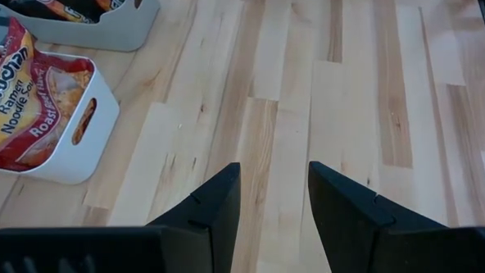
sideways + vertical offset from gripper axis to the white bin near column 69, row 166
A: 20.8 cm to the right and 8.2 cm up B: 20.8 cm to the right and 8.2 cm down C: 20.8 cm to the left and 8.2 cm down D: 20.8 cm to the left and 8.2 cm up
C
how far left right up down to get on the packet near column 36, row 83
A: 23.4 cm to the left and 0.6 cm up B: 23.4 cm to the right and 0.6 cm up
A
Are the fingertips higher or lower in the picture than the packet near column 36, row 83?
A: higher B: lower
B
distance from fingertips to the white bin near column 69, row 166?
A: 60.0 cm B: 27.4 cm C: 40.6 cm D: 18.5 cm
B
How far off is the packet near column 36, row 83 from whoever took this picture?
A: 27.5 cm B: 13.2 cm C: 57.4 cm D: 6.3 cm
A
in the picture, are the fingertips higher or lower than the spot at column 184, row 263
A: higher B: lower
A
